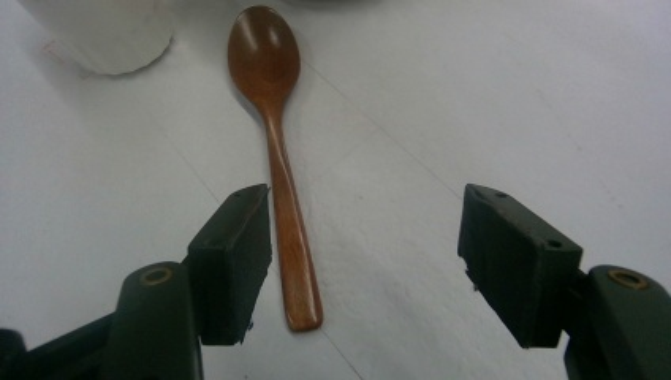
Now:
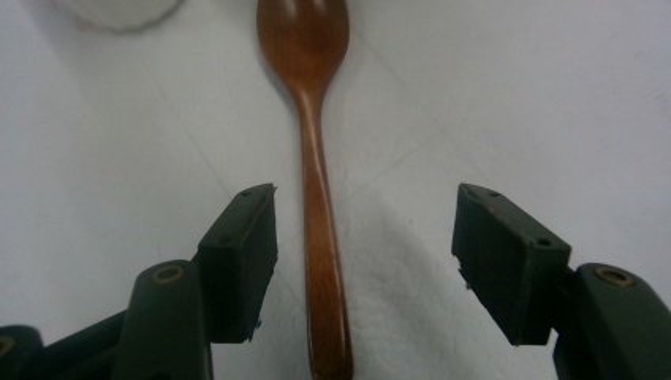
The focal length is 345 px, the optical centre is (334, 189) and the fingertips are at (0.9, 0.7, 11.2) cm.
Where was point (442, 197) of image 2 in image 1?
[385, 177]
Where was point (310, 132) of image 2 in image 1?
[274, 134]
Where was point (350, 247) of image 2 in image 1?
[313, 222]
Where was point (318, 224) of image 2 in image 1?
[284, 202]
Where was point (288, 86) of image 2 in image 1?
[255, 103]
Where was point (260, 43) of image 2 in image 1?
[231, 75]
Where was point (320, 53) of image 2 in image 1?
[278, 79]
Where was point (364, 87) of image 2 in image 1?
[315, 102]
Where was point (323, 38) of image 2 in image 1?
[280, 68]
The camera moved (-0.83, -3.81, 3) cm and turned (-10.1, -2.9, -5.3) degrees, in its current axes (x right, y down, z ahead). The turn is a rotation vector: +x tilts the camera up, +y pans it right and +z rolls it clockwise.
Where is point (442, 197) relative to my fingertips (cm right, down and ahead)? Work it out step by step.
Match in image 1: (385, 177)
Lens distortion: small
With the camera's turn undone = (385, 177) rotated by (10.1, 2.9, 5.3) degrees = (408, 121)
Disparity in y = 121 − 197 = -76 px
Pixels from centre = 121 − 189 = -68 px
Depth = (focal length × move down − pixels from centre × move ahead) ÷ disparity = (345 × (-3.81) − (-68) × 3) ÷ (-76) = (-1314.45 − (-204)) ÷ (-76) = -1110.45 ÷ (-76) = 14.6 cm
Right of the camera = (x − centre x) × depth ÷ focal length = (442 − 334) × 14.6 ÷ 345 = 4.6 cm
Down from the camera = (y − centre y) × depth ÷ focal length = (197 − 189) × 14.6 ÷ 345 = 0.3 cm
Offset = (right, down, depth) − fingertips = (4.6, 0.3, 14.6) − (0.9, 0.7, 11.2) = (3.7, -0.4, 3.4) cm
Between the fingers? no
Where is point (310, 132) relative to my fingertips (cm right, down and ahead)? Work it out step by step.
Match in image 1: (274, 134)
Lens distortion: small
With the camera's turn undone = (274, 134) rotated by (10.1, 2.9, 5.3) degrees = (298, 65)
Disparity in y = 65 − 132 = -67 px
Pixels from centre = 65 − 189 = -124 px
Depth = (focal length × move down − pixels from centre × move ahead) ÷ disparity = (345 × (-3.81) − (-124) × 3) ÷ (-67) = (-1314.45 − (-372)) ÷ (-67) = -942.45 ÷ (-67) = 14.1 cm
Right of the camera = (x − centre x) × depth ÷ focal length = (310 − 334) × 14.1 ÷ 345 = -1.0 cm
Down from the camera = (y − centre y) × depth ÷ focal length = (132 − 189) × 14.1 ÷ 345 = -2.3 cm
Offset = (right, down, depth) − fingertips = (-1.0, -2.3, 14.1) − (0.9, 0.7, 11.2) = (-1.9, -3.0, 2.9) cm
Between the fingers? no
